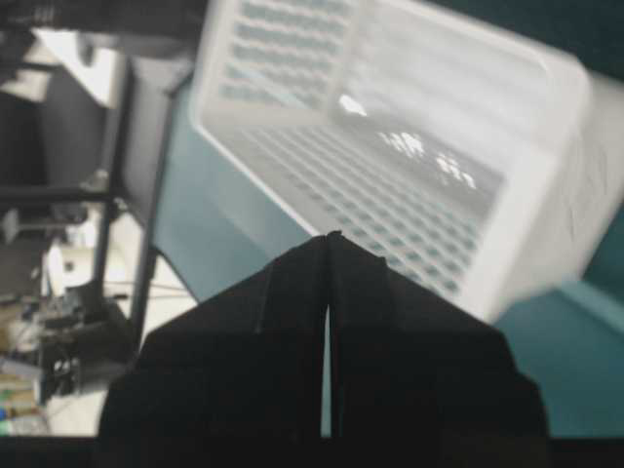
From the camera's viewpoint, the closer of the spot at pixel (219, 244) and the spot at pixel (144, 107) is the spot at pixel (219, 244).
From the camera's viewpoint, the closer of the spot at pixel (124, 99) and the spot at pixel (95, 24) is the spot at pixel (95, 24).
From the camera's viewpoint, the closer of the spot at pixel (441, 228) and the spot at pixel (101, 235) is the spot at pixel (441, 228).
